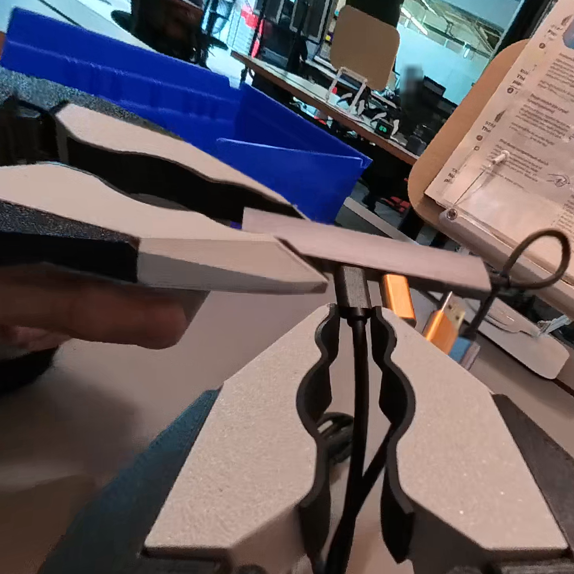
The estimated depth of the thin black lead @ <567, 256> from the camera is 28.3 cm.
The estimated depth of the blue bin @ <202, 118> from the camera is 58.4 cm.
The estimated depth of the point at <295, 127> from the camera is 58.4 cm.
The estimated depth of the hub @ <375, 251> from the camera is 16.7 cm.
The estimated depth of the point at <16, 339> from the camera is 17.7 cm.
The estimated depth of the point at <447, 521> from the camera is 5.9 cm.
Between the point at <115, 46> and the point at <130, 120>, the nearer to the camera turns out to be the point at <130, 120>.
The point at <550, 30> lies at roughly 46.9 cm from the camera.
